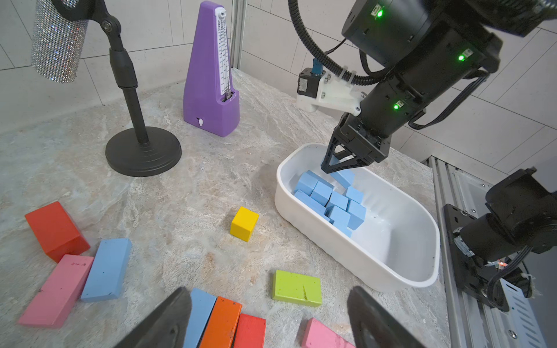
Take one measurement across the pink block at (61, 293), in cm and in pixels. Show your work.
Physical size ≈ 3.4 cm
Edges: (44, 283), (74, 302)
Size in the image = √((74 − 44)² + (302 − 283)²) = 36 px
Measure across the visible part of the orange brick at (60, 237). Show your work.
Physical size ≈ 6.2 cm
Edges: (42, 207), (70, 254)
Size in the image = √((70 − 42)² + (254 − 207)²) = 55 px
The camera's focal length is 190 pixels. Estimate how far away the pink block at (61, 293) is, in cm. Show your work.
Depth = focal length × physical size / size in the image = 190 × 3.4 / 36 = 17.9 cm
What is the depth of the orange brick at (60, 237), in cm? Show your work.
Depth = focal length × physical size / size in the image = 190 × 6.2 / 55 = 21.4 cm
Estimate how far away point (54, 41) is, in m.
0.221
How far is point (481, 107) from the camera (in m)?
0.459
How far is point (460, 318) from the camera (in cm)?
27.7
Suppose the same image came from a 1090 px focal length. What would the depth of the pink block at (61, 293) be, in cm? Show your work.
Depth = focal length × physical size / size in the image = 1090 × 3.4 / 36 = 102.9 cm
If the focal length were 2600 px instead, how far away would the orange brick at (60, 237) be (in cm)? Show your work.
Depth = focal length × physical size / size in the image = 2600 × 6.2 / 55 = 293.1 cm
